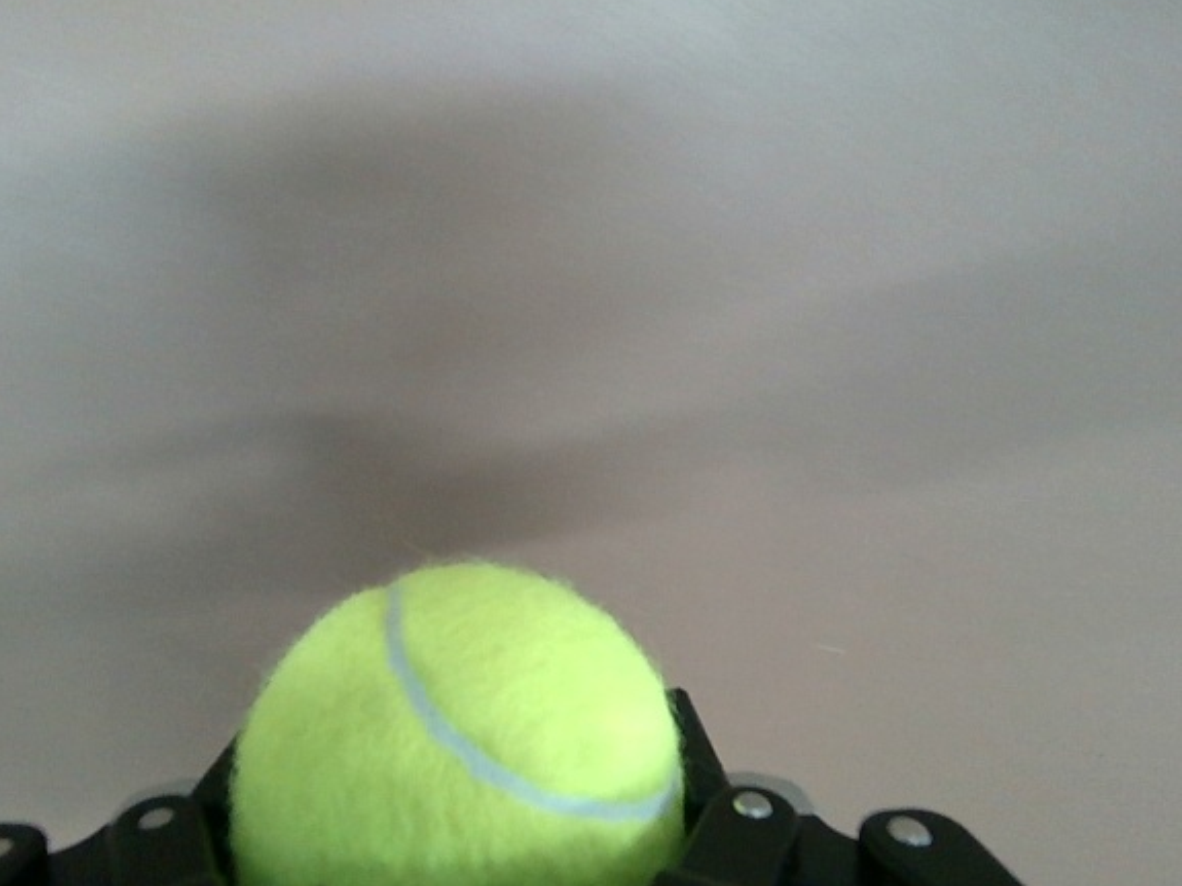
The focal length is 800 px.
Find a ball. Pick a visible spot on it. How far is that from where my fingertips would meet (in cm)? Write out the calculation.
Where the fingertips would meet: pixel (476, 720), depth ≈ 16.4 cm
Ball: pixel (457, 755), depth ≈ 10.0 cm
Ahead = object depth - fingertip depth = 10.0 - 16.4 = -6.4 cm
Right of the fingertips ≈ 0.2 cm
Down from the fingertips ≈ -1.9 cm
Straight-line distance = √(ahead² + right² + down²) = √((-6.4)² + 0.2² + (-1.9)²) = 6.7 cm
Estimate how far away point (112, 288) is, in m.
0.24
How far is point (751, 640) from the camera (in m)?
0.29
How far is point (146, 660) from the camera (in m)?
0.30
